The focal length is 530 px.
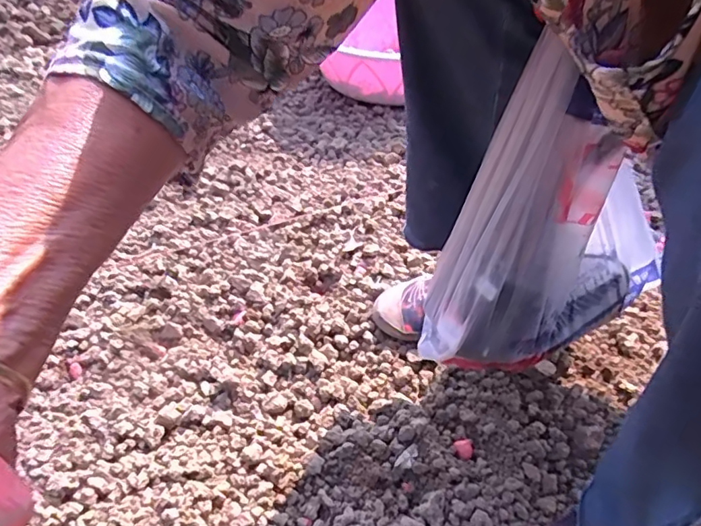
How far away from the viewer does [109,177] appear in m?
0.229

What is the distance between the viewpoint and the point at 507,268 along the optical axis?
399 mm

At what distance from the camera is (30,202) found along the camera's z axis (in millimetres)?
206

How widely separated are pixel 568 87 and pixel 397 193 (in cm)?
45.3

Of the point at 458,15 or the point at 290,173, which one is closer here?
the point at 458,15

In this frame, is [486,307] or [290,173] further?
[290,173]

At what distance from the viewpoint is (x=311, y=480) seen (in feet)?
1.559

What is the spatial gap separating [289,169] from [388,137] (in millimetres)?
183

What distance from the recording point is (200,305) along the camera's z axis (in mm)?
619

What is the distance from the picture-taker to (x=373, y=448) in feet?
1.613

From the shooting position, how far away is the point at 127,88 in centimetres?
24.0

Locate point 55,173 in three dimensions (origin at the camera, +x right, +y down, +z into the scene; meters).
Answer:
(-0.119, -0.036, 0.214)

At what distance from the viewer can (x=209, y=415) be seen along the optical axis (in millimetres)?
522

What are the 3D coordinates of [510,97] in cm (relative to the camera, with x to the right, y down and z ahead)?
(10.8, -11.1, 35.9)

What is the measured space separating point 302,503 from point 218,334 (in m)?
0.212

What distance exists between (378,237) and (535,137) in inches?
14.48

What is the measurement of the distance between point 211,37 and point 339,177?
0.577 metres

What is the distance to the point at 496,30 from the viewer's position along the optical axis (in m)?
0.327

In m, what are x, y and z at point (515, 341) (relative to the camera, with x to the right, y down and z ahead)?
(0.136, 0.065, 0.439)

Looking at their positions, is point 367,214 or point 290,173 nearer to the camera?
point 367,214

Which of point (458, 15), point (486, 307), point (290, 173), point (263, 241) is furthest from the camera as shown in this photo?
point (290, 173)

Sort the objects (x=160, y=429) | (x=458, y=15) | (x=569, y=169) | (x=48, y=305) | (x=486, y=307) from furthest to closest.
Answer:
(x=160, y=429) > (x=486, y=307) > (x=569, y=169) > (x=458, y=15) > (x=48, y=305)

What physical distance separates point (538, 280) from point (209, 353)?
0.349 metres
